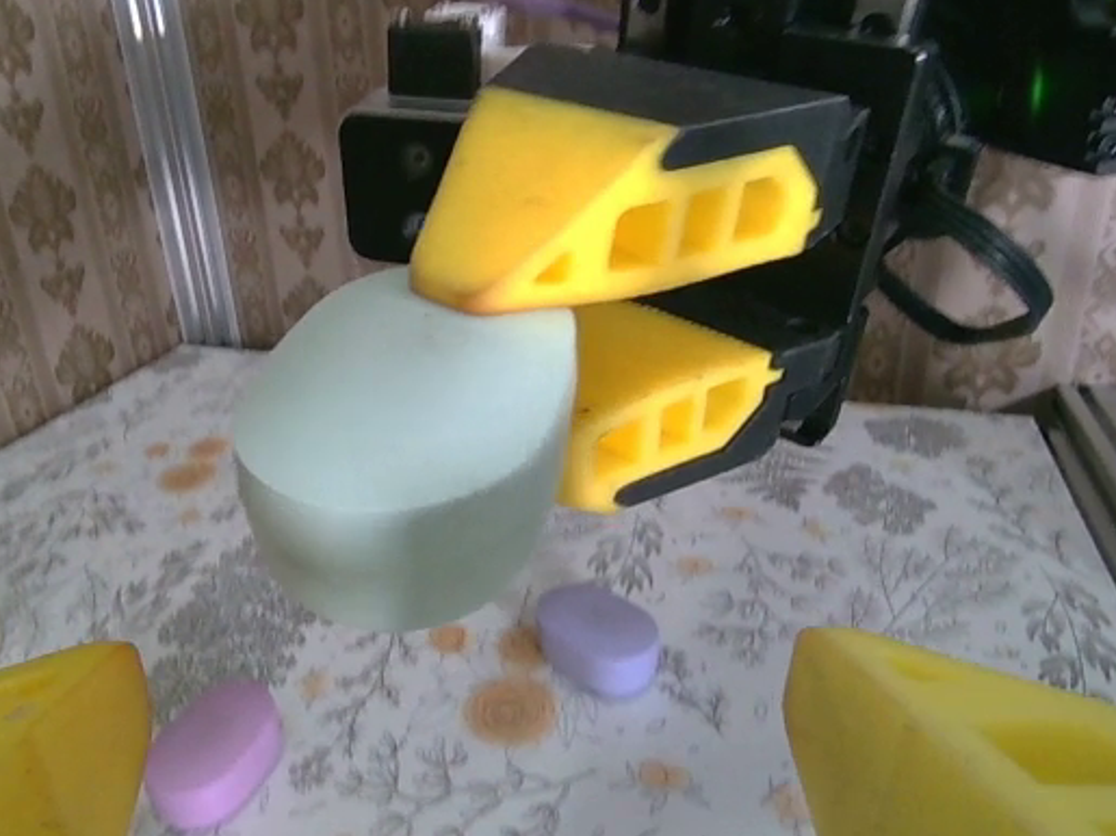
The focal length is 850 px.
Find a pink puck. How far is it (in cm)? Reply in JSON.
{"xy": [213, 756], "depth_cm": 32.0}
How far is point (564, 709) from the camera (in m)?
0.362
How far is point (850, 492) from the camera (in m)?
0.494
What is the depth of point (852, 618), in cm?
39.7
